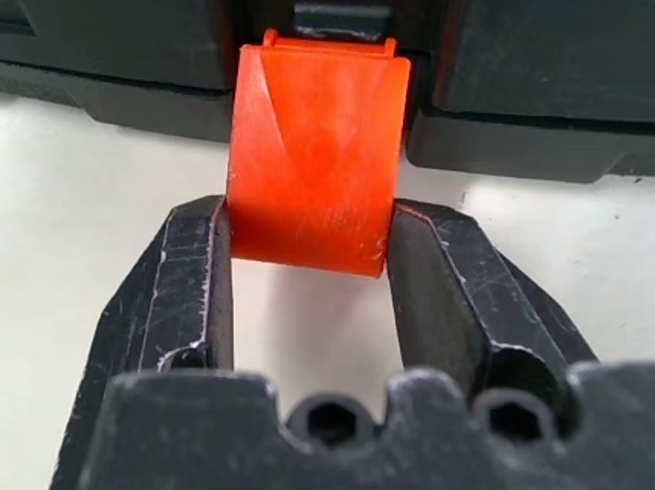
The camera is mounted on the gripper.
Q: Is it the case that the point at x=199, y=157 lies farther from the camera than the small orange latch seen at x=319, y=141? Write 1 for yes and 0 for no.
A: 1
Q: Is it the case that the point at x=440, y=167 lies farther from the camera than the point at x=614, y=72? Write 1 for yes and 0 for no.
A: 1
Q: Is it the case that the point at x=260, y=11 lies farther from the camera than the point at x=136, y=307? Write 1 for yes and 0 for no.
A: 1
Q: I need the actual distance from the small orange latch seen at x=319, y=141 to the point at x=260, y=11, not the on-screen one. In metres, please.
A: 0.026 meters
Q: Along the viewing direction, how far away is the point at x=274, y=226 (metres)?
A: 0.101 meters
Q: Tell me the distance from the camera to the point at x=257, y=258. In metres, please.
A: 0.104 meters
